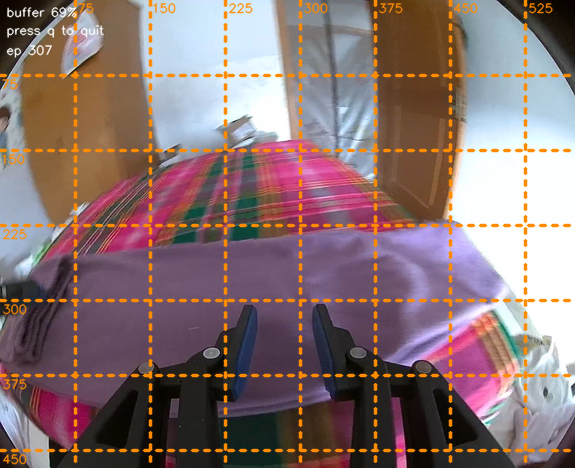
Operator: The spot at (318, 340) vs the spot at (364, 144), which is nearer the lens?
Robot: the spot at (318, 340)
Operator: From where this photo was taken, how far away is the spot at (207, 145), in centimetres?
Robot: 137.3 centimeters
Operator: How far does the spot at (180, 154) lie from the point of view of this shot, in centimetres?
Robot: 132.9 centimeters
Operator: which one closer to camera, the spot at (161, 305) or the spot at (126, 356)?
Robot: the spot at (126, 356)
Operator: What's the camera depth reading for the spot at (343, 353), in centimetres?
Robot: 7.5 centimeters
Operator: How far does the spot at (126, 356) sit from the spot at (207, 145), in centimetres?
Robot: 157.5 centimeters
